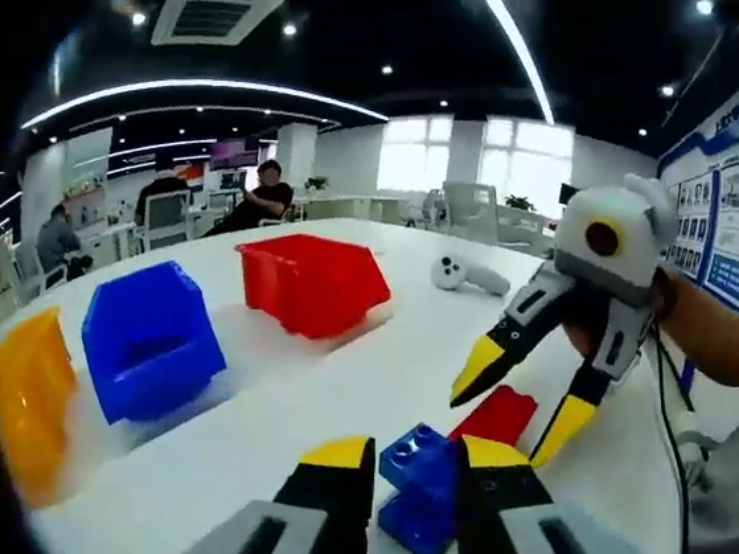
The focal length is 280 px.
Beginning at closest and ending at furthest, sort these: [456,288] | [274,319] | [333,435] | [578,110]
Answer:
[333,435], [274,319], [456,288], [578,110]

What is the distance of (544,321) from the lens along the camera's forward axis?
163 mm

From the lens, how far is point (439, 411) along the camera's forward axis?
0.609ft

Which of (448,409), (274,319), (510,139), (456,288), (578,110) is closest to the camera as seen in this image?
(448,409)

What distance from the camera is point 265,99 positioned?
3818 mm

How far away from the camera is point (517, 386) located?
21.0 centimetres

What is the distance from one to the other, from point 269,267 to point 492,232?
149.2 cm

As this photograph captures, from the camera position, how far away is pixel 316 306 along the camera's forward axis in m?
0.267

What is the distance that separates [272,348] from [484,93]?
4.523 metres

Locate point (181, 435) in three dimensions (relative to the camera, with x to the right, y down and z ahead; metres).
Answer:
(-0.142, 0.106, 0.143)

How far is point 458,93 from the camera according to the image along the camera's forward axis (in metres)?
3.498

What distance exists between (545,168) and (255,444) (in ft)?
17.039

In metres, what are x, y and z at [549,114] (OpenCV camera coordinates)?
(2.600, -2.646, 3.096)

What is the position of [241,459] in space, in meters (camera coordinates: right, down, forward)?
(-0.087, 0.110, 0.136)

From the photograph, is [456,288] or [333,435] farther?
[456,288]

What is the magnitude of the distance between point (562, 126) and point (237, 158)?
496.6cm

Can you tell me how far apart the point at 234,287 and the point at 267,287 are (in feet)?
0.480

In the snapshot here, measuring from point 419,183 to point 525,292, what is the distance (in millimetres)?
5370

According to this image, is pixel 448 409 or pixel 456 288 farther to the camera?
pixel 456 288

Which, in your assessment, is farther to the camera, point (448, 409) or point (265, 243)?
point (265, 243)

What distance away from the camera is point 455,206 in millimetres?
1745

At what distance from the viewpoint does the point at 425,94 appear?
147.59 inches

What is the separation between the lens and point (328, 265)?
37.2 centimetres
